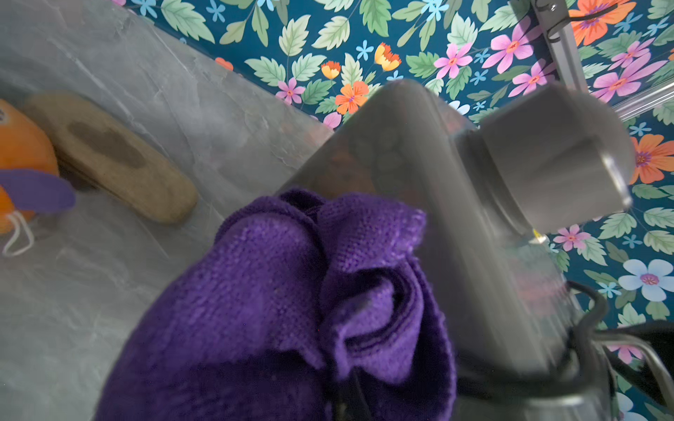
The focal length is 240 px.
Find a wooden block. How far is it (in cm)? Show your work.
Position in the image: (97, 146)
Opposite edges: (90, 181), (127, 129)
Span in the image = √((127 − 90)² + (181 − 129)²) = 64 px
Physical span ≈ 6.1 cm
Distance = focal length × physical span / span in the image = 240 × 6.1 / 64 = 22.9 cm
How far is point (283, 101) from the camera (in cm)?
49.1
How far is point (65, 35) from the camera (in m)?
0.282
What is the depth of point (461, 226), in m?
0.101
